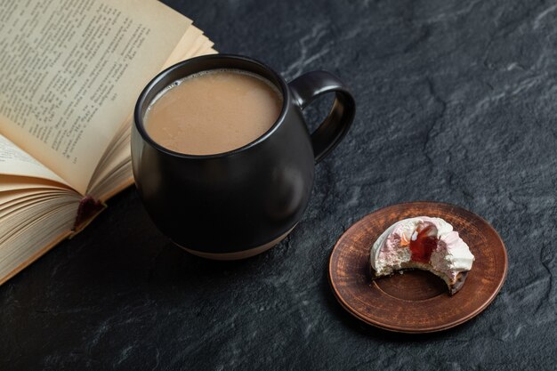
Would you mind estimating how wide the coffee mug handle is?
1. 70 millimetres
2. 35 millimetres
3. 17 millimetres
=> 2. 35 millimetres
Is the black coffee mug's width under 300 millimetres?
1. Yes
2. No
=> 1. Yes
Can I get the width of the wooden plate?
1. 166 millimetres
2. 259 millimetres
3. 106 millimetres
4. 68 millimetres
=> 3. 106 millimetres
Roughly how long would you say the white frosting is?
1. 34 millimetres
2. 58 millimetres
3. 98 millimetres
4. 167 millimetres
=> 2. 58 millimetres
how far is it the ceramic cup rim at pixel [215, 65] to the coffee mug handle at pixel [336, 113]
1. 50 millimetres
2. 146 millimetres
3. 86 millimetres
4. 250 millimetres
=> 3. 86 millimetres
Give the true size of the ceramic cup rim along its longest axis.
1. 160 millimetres
2. 266 millimetres
3. 96 millimetres
=> 3. 96 millimetres
